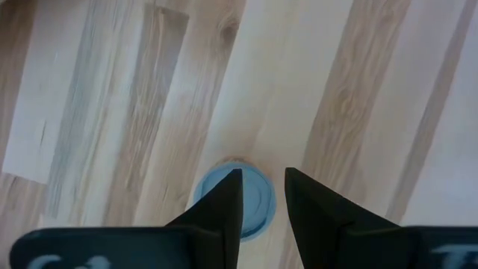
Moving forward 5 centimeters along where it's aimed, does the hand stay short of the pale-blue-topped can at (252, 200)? yes
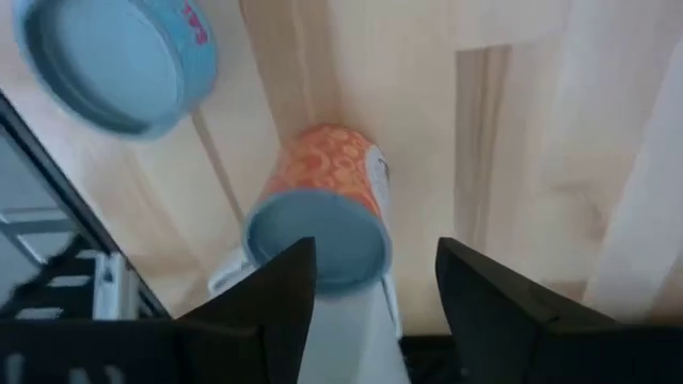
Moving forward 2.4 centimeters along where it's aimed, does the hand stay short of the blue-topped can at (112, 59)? yes
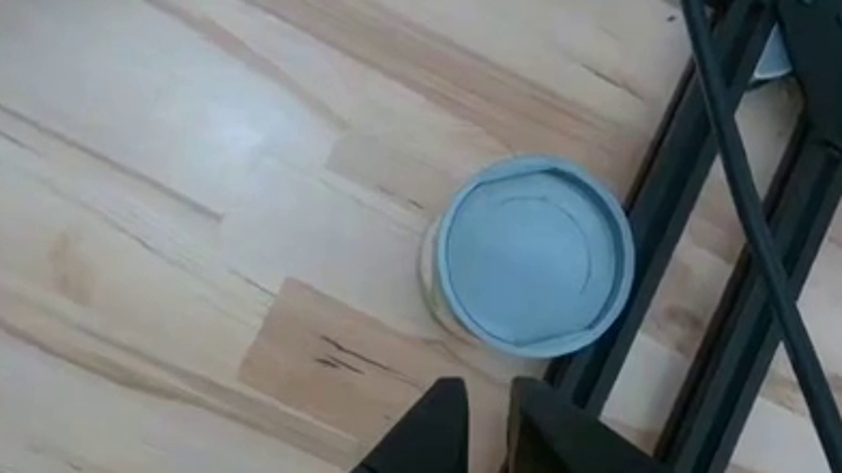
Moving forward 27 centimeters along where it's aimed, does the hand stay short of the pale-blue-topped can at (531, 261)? no
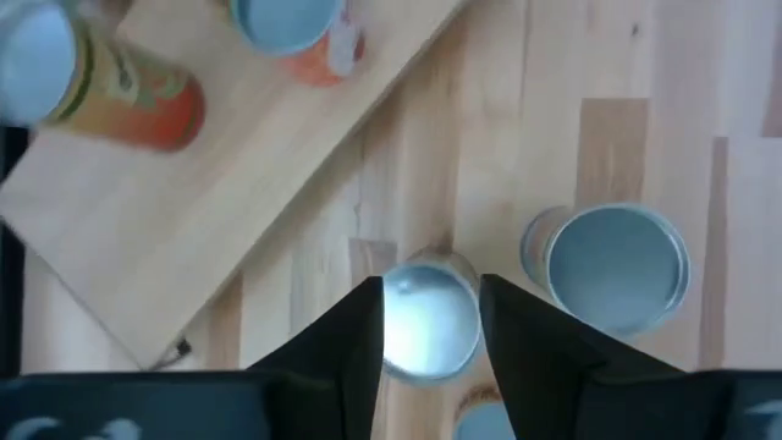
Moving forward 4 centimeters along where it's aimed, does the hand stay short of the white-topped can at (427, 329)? yes
